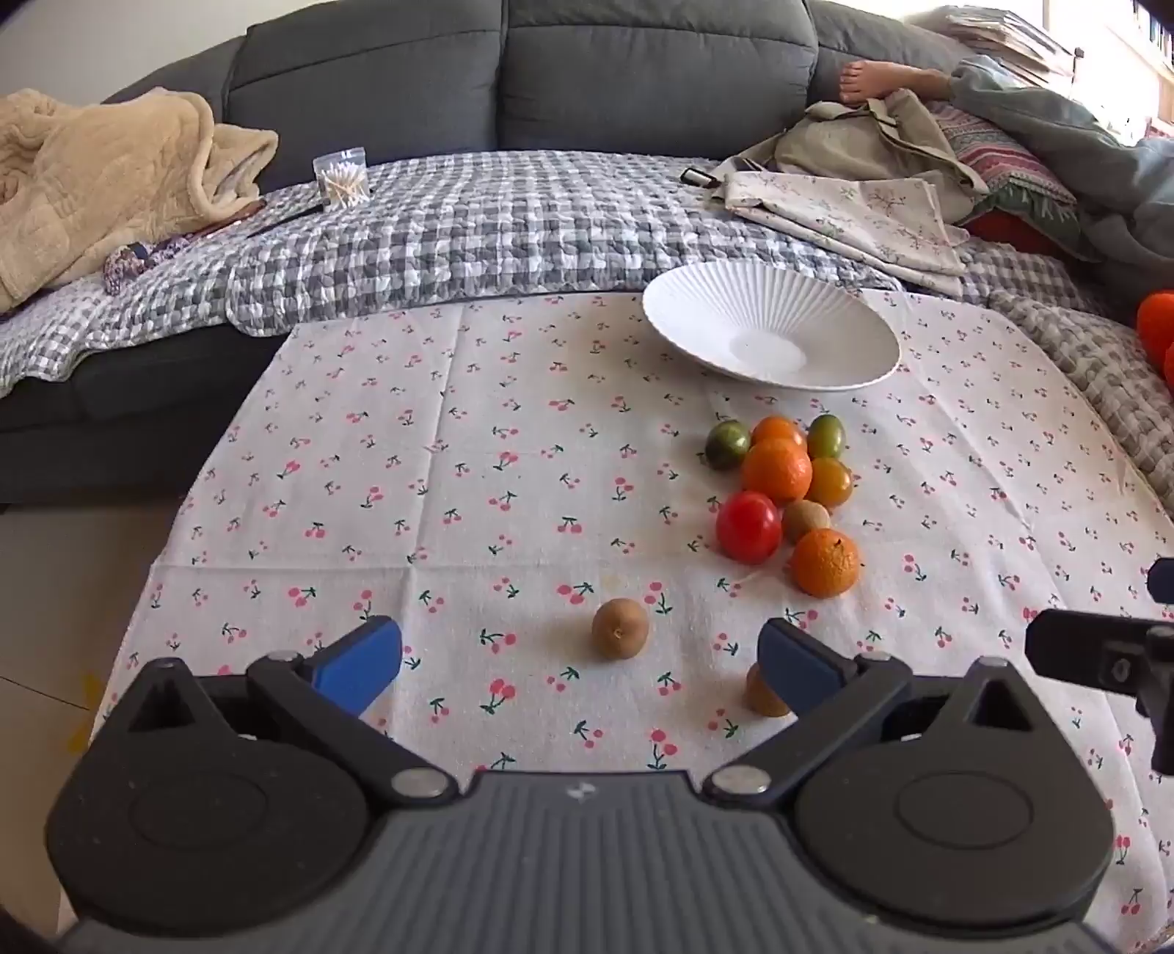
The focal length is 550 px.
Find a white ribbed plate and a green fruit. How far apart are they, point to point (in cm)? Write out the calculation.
White ribbed plate: pixel (748, 319), depth ≈ 45.4 cm
Green fruit: pixel (727, 442), depth ≈ 32.3 cm
Difference across the image ≈ 13.8 cm
Depth difference = 45.4 - 32.3 = 13.1 cm
Total distance = √(difference across the image² + depth difference²) = √(13.8² + 13.1²) = 19.0 cm
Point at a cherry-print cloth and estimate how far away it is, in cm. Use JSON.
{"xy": [483, 472], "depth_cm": 34.0}
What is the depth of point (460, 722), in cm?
22.7
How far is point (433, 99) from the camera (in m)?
0.78
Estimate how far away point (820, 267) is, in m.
0.50
